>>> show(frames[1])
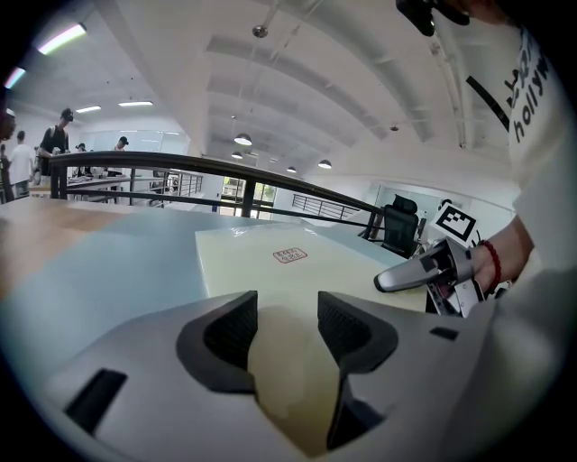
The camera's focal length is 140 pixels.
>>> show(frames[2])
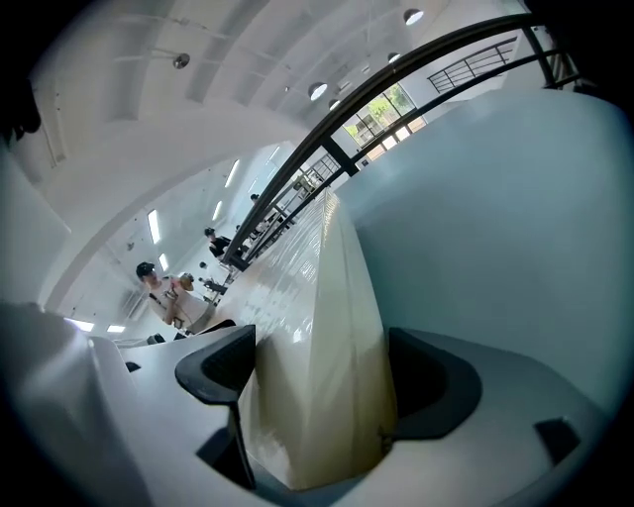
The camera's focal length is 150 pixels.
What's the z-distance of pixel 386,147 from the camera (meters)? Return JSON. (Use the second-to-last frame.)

{"value_m": 3.66}

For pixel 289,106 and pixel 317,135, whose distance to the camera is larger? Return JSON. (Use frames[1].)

{"value": "pixel 317,135"}

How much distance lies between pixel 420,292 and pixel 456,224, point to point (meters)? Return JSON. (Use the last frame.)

{"value_m": 0.09}

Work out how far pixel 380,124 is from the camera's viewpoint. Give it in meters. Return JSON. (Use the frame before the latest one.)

{"value_m": 2.90}

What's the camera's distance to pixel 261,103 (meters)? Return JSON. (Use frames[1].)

{"value_m": 2.97}

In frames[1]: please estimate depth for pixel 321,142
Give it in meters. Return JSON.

{"value_m": 4.64}

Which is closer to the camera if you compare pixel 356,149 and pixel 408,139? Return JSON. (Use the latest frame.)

{"value": "pixel 408,139"}

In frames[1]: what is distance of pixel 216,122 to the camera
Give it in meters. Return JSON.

{"value_m": 3.75}

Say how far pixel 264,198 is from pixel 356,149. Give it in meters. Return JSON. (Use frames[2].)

{"value_m": 5.69}

